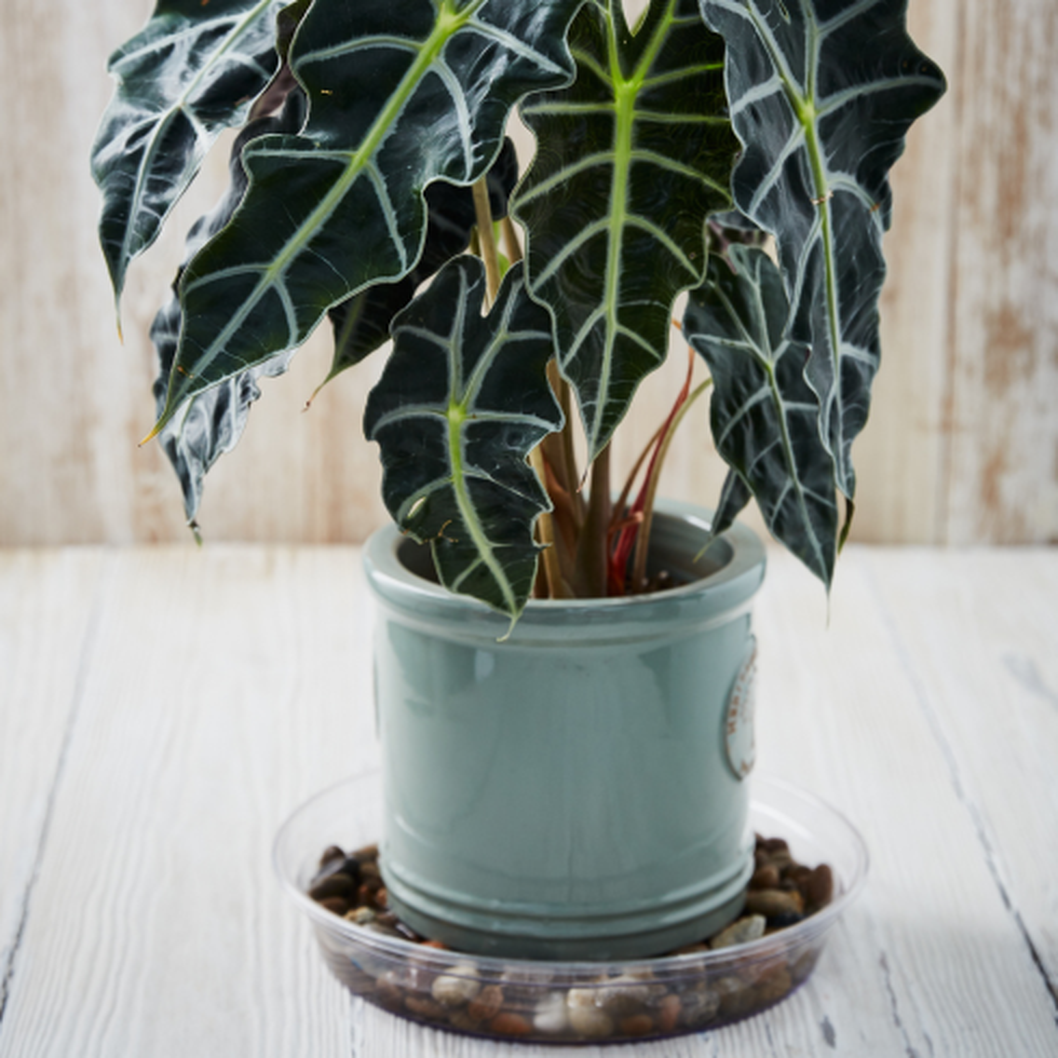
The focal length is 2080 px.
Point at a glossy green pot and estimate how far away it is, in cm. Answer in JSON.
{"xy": [568, 754], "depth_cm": 68.1}
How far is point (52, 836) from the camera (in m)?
0.83
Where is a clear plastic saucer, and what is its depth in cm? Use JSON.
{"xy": [573, 985], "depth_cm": 68.8}
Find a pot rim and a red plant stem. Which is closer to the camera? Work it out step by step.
Pot rim: pixel (627, 609), depth ≈ 66.5 cm
Red plant stem: pixel (642, 497), depth ≈ 73.4 cm
Compare the depths: 66.5 < 73.4
Answer: pot rim
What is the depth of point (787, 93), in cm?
57.0
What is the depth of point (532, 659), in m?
0.67
